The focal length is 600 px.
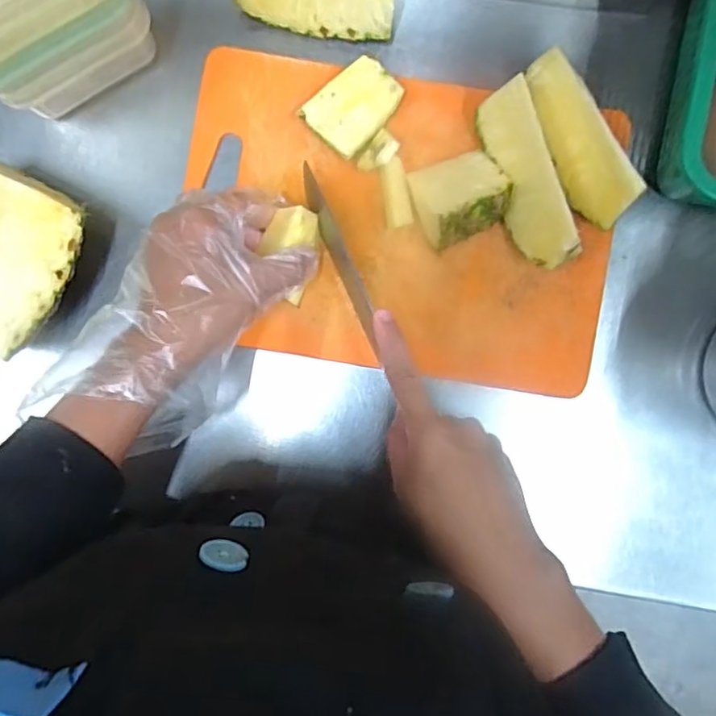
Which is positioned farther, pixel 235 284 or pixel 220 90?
pixel 220 90

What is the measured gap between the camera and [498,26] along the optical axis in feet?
1.366

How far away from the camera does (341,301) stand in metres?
0.414

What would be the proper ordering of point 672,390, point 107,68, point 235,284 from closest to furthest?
1. point 235,284
2. point 107,68
3. point 672,390

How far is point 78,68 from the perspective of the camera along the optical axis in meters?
0.369

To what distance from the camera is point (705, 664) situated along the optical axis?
1273 mm

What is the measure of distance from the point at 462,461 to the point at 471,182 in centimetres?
18.2

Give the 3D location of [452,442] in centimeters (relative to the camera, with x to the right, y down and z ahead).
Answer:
(5.1, 4.5, 32.2)

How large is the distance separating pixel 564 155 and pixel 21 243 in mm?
347

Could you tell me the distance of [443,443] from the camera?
321 millimetres

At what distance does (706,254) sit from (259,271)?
0.316 m

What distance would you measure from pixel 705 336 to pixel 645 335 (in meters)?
0.040

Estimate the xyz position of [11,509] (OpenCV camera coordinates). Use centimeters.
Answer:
(-16.2, 7.1, 28.0)

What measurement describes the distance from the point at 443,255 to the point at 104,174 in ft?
0.797

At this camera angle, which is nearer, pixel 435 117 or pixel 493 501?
pixel 493 501

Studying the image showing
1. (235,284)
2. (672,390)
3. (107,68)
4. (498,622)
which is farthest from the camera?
(672,390)

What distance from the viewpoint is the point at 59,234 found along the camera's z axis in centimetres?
37.0

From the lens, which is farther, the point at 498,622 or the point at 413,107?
the point at 413,107

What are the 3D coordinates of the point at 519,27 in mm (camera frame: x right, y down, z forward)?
(111, -228, 414)

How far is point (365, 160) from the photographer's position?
0.402 meters

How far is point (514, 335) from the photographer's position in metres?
0.416

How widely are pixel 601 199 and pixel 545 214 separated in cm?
4.2

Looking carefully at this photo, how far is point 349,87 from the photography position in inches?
15.73
